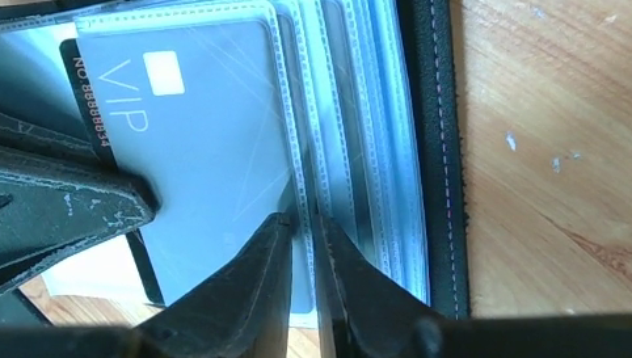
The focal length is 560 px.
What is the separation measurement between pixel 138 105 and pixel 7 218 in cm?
4.8

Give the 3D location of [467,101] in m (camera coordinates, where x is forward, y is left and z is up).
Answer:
(0.132, -0.036, 0.018)

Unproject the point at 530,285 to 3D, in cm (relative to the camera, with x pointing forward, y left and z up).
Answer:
(13.9, -5.3, -2.6)

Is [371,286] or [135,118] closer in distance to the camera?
[371,286]

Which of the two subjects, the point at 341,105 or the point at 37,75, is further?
the point at 37,75

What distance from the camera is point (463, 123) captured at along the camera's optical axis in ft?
0.441

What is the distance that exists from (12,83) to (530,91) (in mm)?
136

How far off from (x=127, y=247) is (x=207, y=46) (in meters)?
0.075

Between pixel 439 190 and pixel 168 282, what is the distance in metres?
0.086

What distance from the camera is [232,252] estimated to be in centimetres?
15.6

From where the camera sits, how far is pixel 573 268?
133 mm

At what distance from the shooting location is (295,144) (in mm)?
133

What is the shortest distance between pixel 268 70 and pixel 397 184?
41mm

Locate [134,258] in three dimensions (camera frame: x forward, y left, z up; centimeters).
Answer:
(17.2, 5.6, -2.4)

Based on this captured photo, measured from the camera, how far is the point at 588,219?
127 mm

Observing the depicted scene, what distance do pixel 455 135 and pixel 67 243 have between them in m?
0.108

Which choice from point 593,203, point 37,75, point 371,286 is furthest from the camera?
point 37,75

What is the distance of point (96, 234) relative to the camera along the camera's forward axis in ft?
0.509

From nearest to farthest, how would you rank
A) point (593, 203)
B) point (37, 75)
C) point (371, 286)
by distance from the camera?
point (371, 286) < point (593, 203) < point (37, 75)

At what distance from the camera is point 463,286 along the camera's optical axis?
0.480 ft

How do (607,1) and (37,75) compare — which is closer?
(607,1)

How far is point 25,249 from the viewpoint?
0.156 meters

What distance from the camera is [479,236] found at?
142 mm
